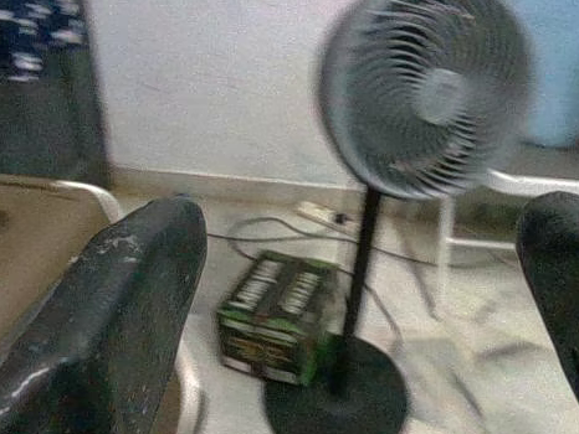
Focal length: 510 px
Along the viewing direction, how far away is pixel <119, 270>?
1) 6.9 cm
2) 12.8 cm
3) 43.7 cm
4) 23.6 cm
1
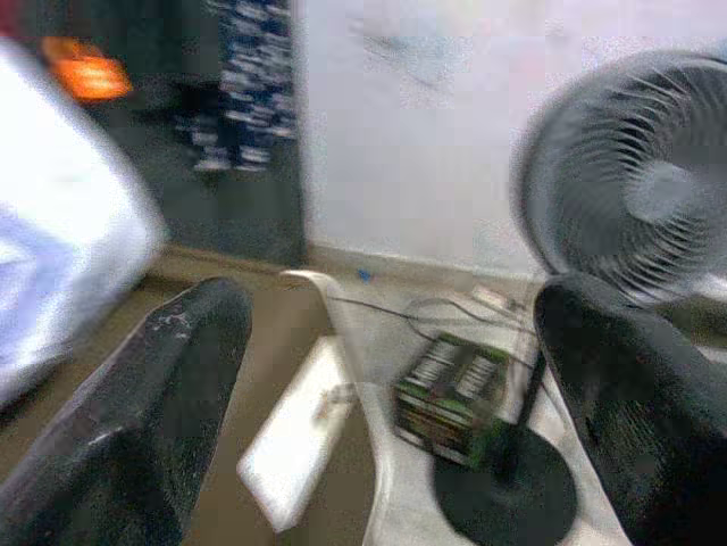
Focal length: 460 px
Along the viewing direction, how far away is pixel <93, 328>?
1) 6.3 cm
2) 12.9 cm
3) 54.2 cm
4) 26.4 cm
4
